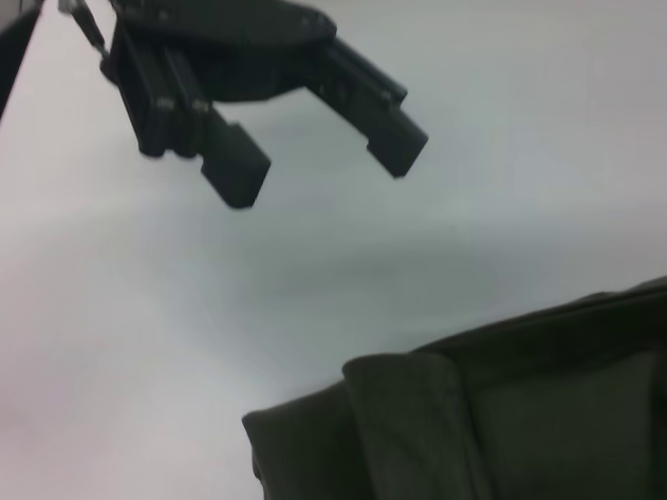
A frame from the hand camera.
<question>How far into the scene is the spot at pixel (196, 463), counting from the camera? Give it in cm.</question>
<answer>Maybe 27.6 cm.</answer>
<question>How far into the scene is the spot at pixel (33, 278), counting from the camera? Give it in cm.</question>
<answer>Maybe 35.7 cm.</answer>
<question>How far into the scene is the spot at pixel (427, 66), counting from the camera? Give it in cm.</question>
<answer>Maybe 48.4 cm.</answer>
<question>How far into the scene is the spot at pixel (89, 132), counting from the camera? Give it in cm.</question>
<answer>Maybe 45.8 cm.</answer>
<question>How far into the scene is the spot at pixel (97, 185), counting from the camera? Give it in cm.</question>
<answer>Maybe 41.4 cm.</answer>
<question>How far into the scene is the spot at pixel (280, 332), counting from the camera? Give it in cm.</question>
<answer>Maybe 31.9 cm.</answer>
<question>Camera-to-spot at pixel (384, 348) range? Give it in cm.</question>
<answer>Estimated at 30.8 cm.</answer>
